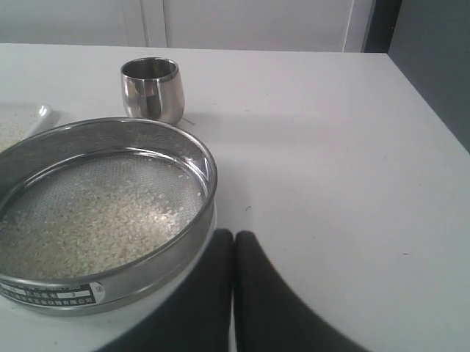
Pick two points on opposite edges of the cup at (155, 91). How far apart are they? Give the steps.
Real span ≈ 7.2 cm
Edges: (123, 94), (182, 89)
Span in the image = sqrt((182 - 123)^2 + (94 - 89)^2) = 59 px
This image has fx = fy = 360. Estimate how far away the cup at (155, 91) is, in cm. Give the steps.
Depth = focal length * real span / span in the image = 360 * 7.2 / 59 = 43.9 cm
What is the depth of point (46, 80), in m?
0.603
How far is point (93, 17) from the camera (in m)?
1.141
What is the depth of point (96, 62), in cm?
66.7
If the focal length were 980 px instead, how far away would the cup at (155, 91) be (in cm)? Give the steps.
Depth = focal length * real span / span in the image = 980 * 7.2 / 59 = 119.6 cm
